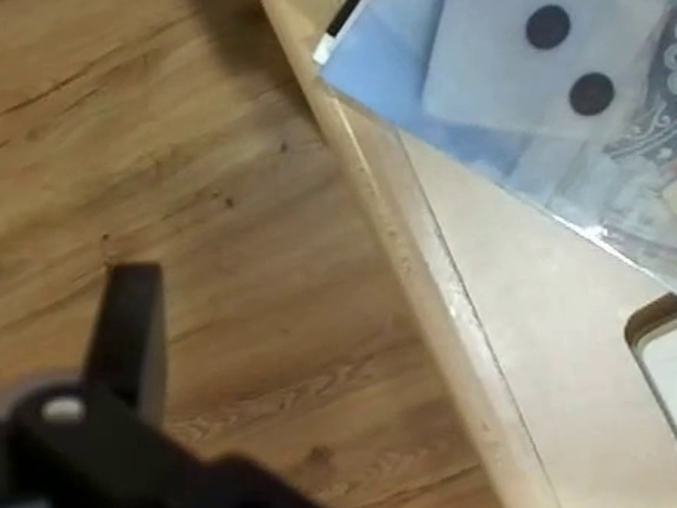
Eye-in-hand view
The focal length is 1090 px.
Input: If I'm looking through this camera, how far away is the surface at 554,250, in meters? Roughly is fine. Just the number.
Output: 0.4
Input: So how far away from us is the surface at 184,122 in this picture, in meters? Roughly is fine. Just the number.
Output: 1.2
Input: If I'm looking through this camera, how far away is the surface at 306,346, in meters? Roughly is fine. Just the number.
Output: 1.4
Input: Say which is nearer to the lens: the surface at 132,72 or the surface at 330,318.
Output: surface at 132,72
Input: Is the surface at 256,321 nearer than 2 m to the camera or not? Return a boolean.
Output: true
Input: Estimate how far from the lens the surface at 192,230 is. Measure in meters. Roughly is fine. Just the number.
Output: 1.3
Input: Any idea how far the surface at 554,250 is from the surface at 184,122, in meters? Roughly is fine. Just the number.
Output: 0.8
